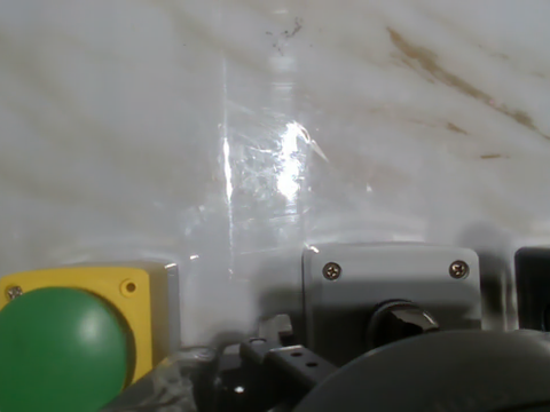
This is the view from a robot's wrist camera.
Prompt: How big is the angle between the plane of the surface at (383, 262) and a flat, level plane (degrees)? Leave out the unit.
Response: 9

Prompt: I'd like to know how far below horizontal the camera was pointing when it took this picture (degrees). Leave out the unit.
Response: 87

